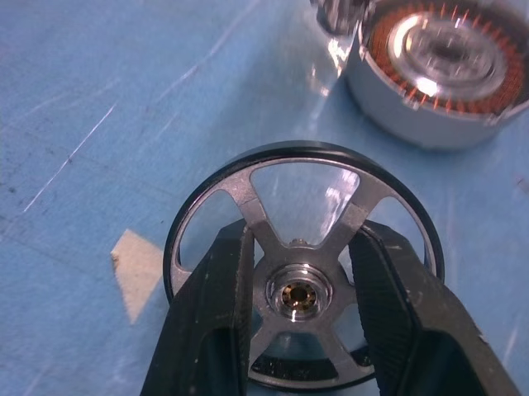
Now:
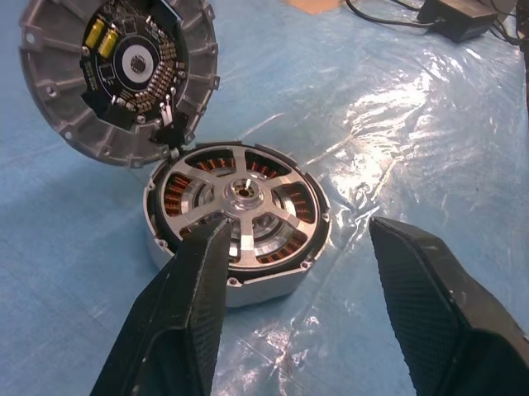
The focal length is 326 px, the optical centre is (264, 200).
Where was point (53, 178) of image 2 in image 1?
[240, 77]
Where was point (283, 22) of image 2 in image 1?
out of view
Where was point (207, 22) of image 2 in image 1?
out of view
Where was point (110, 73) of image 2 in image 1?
out of view
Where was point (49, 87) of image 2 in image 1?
out of view
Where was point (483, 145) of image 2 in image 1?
out of view
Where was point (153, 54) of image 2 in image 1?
out of view
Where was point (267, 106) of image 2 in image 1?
out of view
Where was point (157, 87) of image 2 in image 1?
out of view
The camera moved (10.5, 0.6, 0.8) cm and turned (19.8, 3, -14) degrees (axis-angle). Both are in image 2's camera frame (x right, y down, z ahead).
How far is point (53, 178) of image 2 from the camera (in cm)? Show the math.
Match in image 1: (240, 77)
Lens distortion: small
With the camera's turn undone = (240, 77) rotated by (-19.8, -3, 14) degrees = (240, 190)
Parallax in x = 240 - 53 = 187 px
Pixels from centre = 240 - 264 = -24 px
Depth = (focal length * move right - pixels from centre * move ahead) / parallax = (326 * 10.5 - (-24) * 0.8) / 187 = (3423 - (-19.2)) / 187 = 3442.2 / 187 = 18.4 cm
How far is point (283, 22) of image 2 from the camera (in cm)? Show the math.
Match in image 1: out of view, so can't triangulate
Depth by eye ~ 43.5 cm
